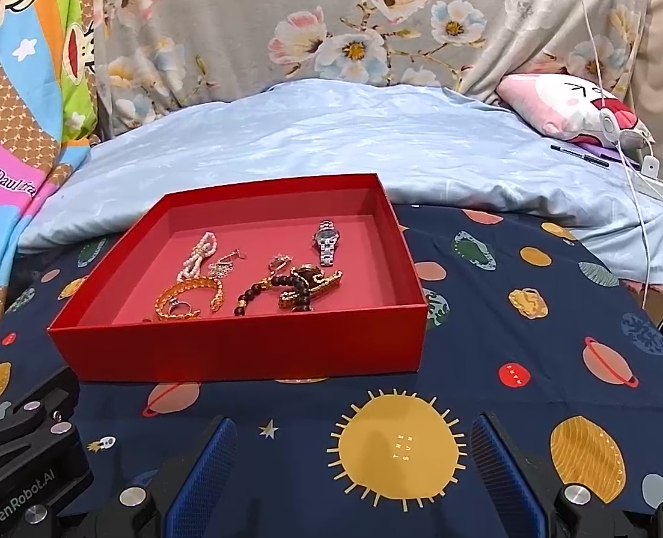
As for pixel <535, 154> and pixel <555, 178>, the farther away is pixel <535, 154>.
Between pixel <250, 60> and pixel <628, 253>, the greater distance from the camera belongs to pixel <250, 60>.
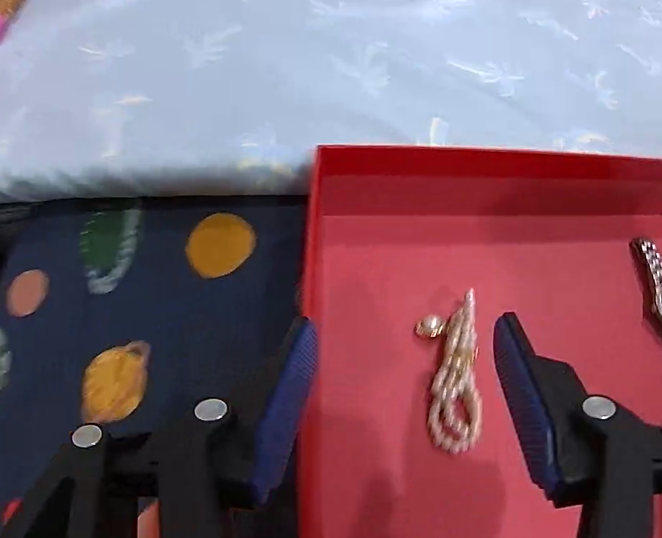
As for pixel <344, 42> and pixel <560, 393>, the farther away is pixel <344, 42>.
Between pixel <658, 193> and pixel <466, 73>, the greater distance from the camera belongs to pixel <466, 73>.
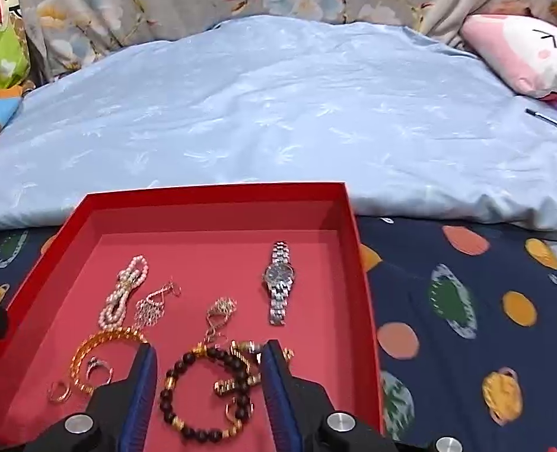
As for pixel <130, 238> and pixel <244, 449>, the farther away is pixel <130, 238>.
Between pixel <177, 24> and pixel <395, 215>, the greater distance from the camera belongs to pixel <177, 24>.
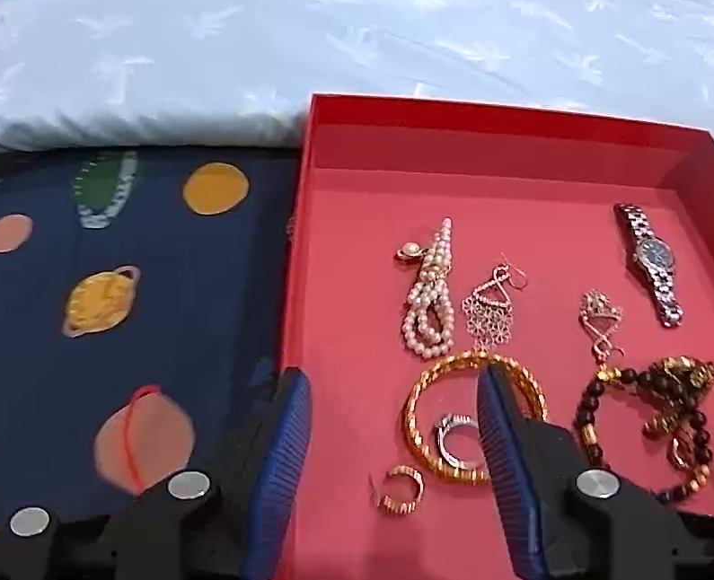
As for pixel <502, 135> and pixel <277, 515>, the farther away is pixel <502, 135>.
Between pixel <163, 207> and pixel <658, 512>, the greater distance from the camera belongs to pixel <163, 207>.
